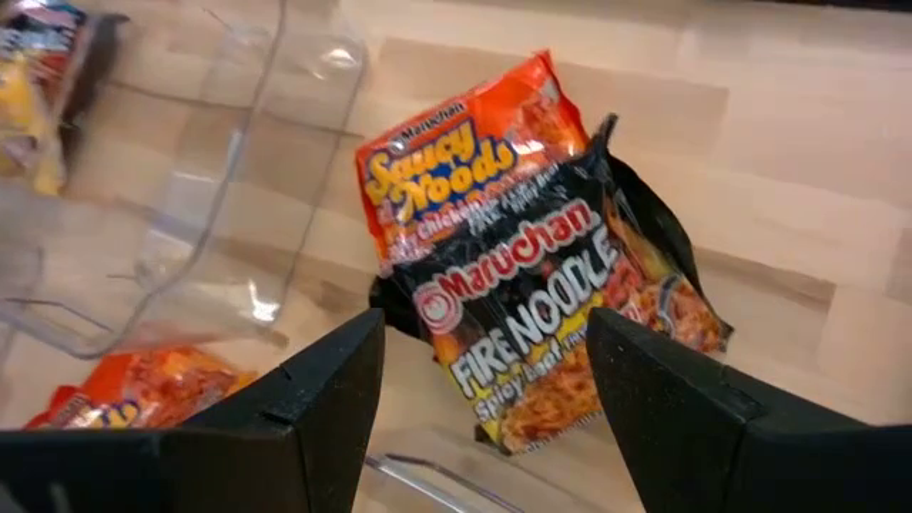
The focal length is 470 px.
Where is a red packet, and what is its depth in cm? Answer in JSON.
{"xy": [456, 157], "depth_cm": 25.1}
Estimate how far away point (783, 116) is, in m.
0.231
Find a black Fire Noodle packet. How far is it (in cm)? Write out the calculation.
Position in the image: (572, 314)
Edge pixels: (453, 379), (679, 224)
Apparent span = √((679 − 453)² + (379 − 224)²) = 274 px
True span ≈ 12.0 cm
Depth = focal length × true span / apparent span = 470 × 12.0 / 274 = 20.6 cm
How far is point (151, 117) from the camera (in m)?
0.395
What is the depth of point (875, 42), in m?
0.223
